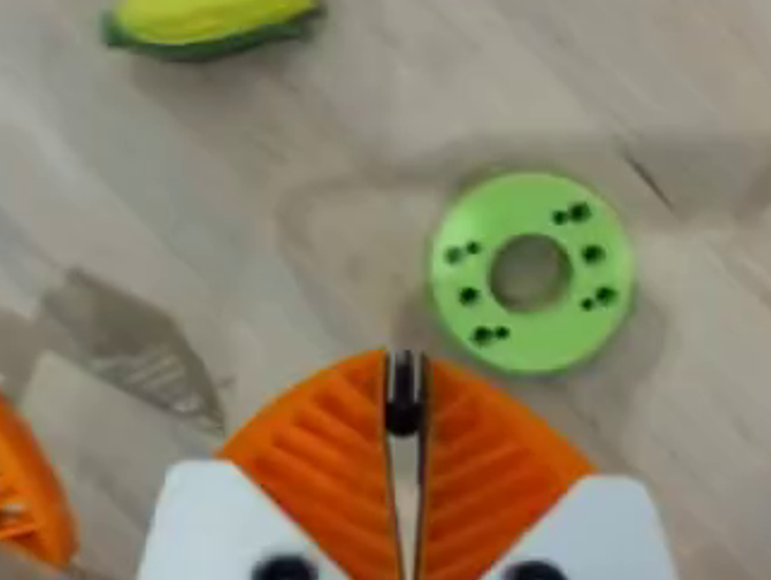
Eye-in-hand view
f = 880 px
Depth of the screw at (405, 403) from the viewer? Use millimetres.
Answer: 181 millimetres
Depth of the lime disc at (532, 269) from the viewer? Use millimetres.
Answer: 404 millimetres
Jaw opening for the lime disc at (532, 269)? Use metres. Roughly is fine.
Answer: 0.09 metres
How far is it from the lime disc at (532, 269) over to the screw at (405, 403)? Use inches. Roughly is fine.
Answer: 9 inches
